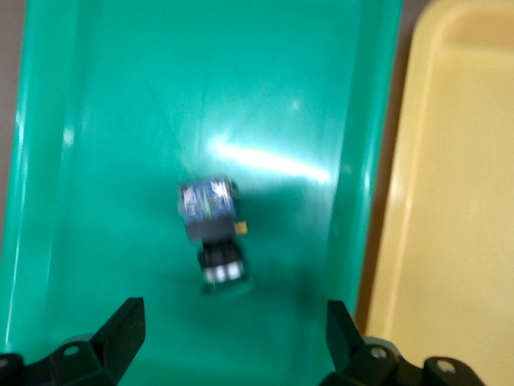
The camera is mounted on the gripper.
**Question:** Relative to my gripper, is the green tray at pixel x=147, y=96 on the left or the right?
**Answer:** Left.

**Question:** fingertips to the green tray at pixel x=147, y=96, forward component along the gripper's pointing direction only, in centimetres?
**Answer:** 8.7 cm.

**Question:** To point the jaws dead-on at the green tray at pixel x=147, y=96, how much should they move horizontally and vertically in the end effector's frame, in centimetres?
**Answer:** 7.3 cm left and 12.4 cm up.

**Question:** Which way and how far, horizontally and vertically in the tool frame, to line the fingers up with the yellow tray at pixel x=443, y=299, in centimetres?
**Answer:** 14.9 cm right and 2.6 cm down.

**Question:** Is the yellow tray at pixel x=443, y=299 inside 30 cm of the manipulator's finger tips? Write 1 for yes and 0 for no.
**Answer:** 1

